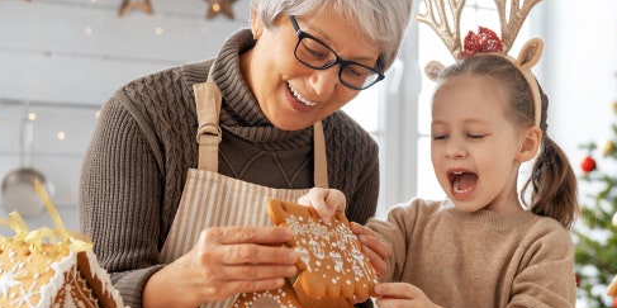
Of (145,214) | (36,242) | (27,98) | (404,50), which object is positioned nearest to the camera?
(36,242)

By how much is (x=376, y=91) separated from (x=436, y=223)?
83.0 inches

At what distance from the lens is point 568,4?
4.35 meters

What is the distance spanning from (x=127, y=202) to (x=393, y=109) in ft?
8.05

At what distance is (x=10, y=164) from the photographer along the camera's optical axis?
124 inches

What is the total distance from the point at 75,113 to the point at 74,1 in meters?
0.41

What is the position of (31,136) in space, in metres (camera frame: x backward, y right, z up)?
(-3.15, -0.98, 0.06)

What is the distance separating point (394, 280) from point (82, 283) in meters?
0.74

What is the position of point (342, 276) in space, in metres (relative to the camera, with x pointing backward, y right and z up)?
(-1.19, 0.05, -0.17)

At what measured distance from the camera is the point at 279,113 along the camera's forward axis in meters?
1.53

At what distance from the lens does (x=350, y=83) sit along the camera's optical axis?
59.1 inches

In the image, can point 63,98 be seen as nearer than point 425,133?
Yes

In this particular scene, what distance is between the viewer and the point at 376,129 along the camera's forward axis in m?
3.82

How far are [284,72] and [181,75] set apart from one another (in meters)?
0.25

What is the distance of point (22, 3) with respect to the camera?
3.15m

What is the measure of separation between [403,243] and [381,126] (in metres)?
2.08

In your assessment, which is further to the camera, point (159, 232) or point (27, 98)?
point (27, 98)

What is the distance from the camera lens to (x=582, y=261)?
3.63m

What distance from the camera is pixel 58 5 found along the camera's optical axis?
3.21 m

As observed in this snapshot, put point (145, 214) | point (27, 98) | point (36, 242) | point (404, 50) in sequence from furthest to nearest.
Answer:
point (404, 50) > point (27, 98) > point (145, 214) > point (36, 242)

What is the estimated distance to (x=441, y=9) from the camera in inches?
69.5

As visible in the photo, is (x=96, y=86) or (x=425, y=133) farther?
(x=425, y=133)

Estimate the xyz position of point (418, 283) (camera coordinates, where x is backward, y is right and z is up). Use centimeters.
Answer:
(-172, 21, -25)
